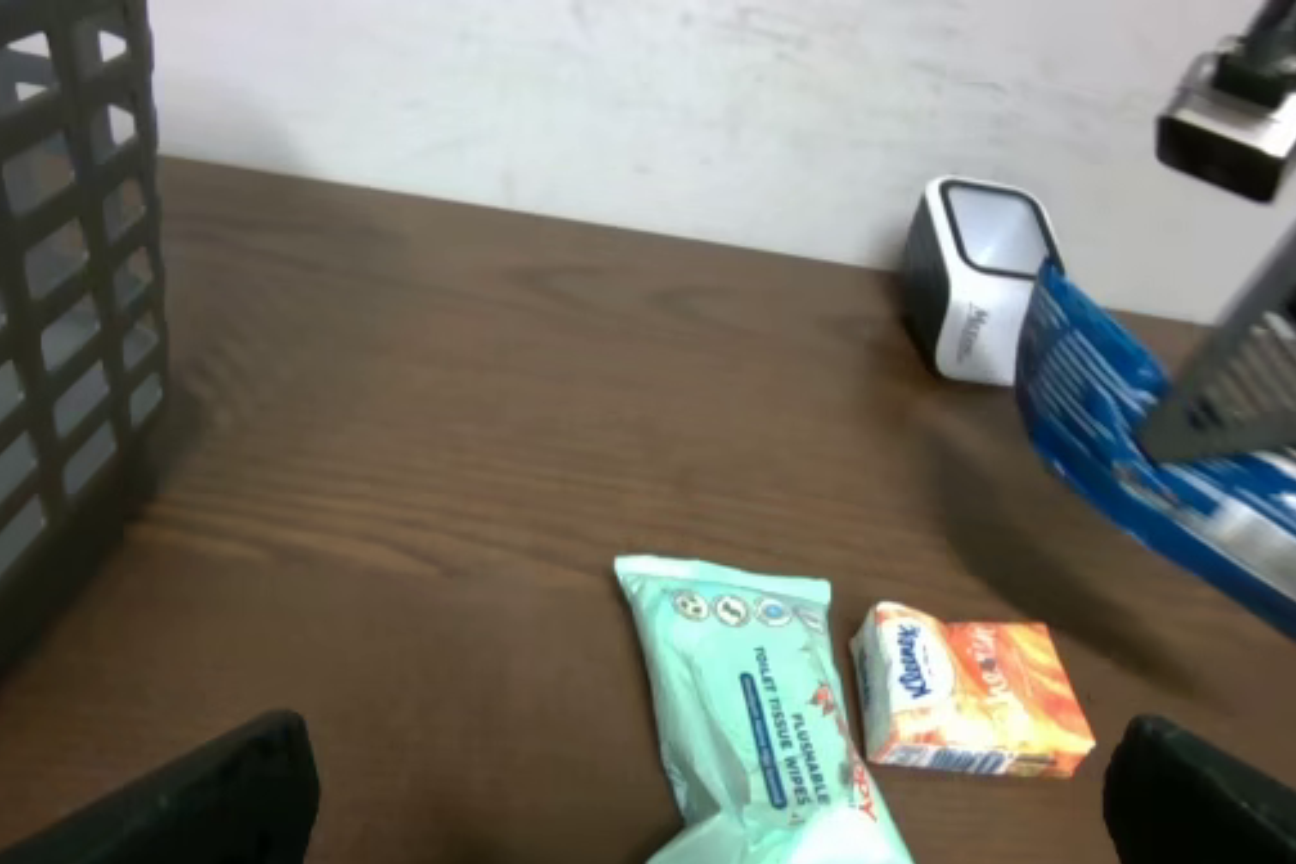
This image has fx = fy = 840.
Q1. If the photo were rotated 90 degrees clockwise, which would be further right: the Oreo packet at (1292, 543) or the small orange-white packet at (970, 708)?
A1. the Oreo packet

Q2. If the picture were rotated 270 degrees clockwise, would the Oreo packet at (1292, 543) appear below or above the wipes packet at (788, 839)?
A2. above

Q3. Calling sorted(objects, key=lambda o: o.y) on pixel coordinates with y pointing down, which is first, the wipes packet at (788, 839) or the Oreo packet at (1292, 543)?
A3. the Oreo packet

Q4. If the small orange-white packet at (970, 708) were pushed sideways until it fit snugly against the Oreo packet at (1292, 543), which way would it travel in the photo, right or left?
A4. right

